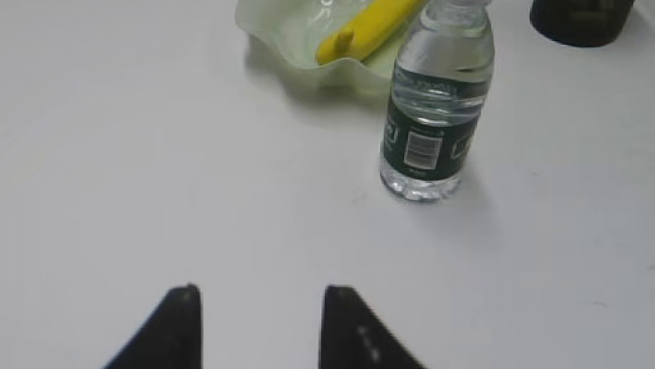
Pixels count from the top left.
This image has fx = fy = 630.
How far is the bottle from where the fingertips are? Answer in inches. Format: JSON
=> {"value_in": 11.1}
